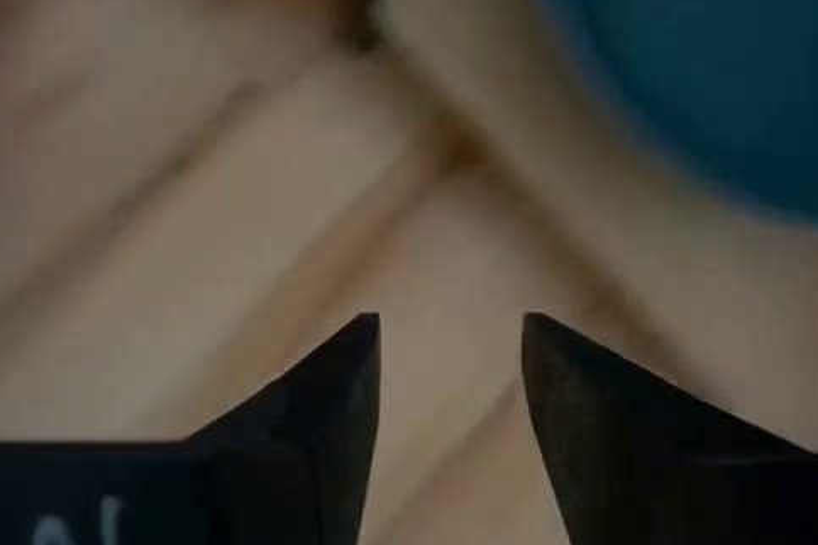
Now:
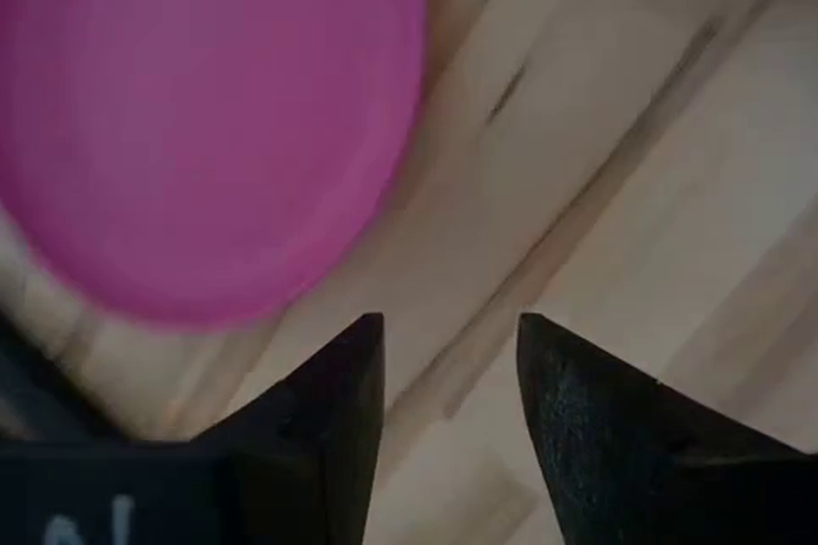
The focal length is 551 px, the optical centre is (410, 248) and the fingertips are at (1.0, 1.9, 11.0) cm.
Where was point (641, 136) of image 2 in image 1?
[181, 165]
